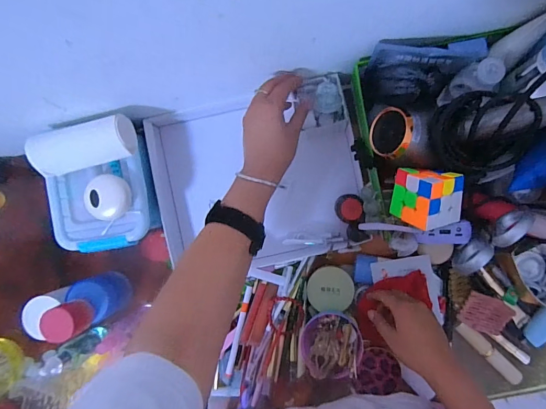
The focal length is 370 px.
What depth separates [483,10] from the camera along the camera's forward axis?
1.366 ft

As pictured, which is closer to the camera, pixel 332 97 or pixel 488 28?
pixel 488 28

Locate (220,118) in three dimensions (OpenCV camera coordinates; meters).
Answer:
(-0.083, -0.139, 0.614)

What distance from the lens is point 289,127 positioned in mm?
454

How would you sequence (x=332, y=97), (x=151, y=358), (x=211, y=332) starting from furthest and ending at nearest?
1. (x=332, y=97)
2. (x=211, y=332)
3. (x=151, y=358)

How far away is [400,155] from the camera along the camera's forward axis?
421 mm

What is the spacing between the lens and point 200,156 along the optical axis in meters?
0.616

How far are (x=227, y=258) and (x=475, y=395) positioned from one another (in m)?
0.310

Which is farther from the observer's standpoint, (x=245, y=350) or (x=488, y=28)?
(x=245, y=350)

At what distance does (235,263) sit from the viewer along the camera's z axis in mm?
396

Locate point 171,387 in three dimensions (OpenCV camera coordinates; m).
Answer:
(-0.075, 0.139, 0.294)

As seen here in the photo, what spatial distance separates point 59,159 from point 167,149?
14.6 cm

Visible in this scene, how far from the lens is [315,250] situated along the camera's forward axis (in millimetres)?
569

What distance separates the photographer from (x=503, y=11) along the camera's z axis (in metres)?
0.405

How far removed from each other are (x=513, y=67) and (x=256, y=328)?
0.491 meters

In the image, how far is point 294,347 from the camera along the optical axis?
21.78 inches

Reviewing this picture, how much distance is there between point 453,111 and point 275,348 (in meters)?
0.403

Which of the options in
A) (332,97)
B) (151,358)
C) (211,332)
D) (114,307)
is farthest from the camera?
(114,307)

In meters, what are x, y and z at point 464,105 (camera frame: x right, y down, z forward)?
(0.217, -0.112, 0.394)

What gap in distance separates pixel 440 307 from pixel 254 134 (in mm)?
378

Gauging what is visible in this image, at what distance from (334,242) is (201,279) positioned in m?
0.255

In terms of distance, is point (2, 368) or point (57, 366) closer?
point (57, 366)

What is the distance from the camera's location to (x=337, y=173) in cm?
56.2
